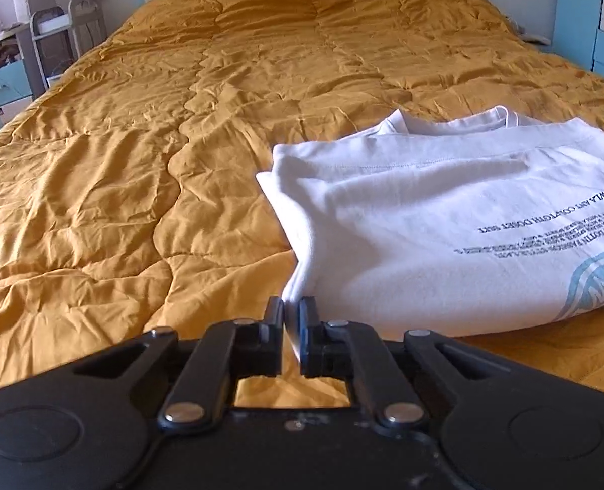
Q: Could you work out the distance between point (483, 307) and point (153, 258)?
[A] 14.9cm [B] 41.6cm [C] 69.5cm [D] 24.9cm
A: [D] 24.9cm
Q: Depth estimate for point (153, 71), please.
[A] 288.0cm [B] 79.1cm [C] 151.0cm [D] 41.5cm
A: [B] 79.1cm
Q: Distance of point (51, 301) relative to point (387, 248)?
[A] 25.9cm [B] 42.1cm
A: [A] 25.9cm
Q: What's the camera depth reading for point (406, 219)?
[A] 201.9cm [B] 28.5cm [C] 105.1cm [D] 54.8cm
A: [B] 28.5cm
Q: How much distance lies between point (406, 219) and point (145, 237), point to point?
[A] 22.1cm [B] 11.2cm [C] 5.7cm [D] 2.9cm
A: [A] 22.1cm
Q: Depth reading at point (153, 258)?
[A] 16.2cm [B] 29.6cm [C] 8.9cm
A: [B] 29.6cm
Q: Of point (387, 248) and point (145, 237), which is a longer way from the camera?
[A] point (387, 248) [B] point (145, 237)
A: [B] point (145, 237)
